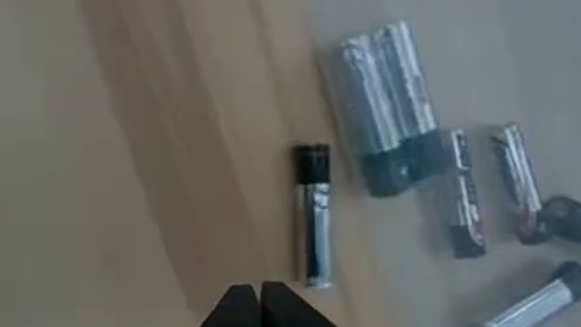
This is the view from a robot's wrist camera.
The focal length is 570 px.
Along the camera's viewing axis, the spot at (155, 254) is 152 millimeters out.
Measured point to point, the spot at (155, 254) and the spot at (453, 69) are 118 millimeters apart.
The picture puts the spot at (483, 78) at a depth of 211 millimeters.
